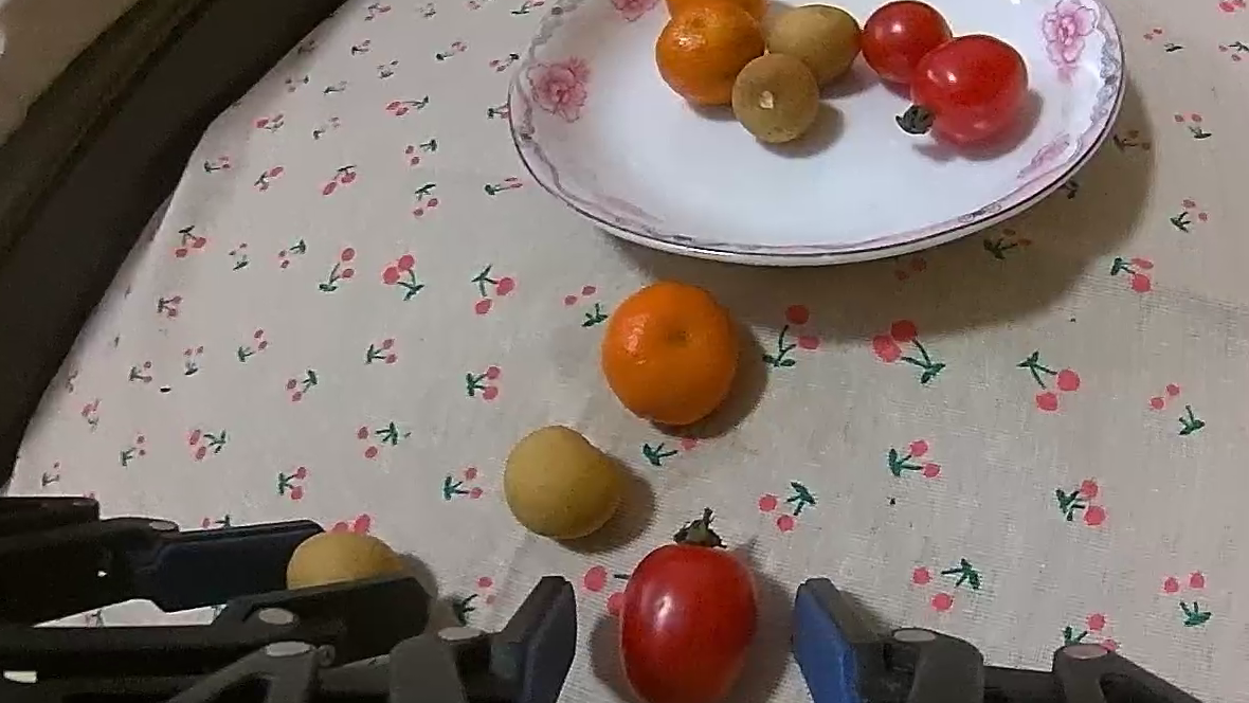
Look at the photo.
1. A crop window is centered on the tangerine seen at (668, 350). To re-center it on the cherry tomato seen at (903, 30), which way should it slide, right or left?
right
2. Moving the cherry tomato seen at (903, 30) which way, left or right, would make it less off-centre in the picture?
left
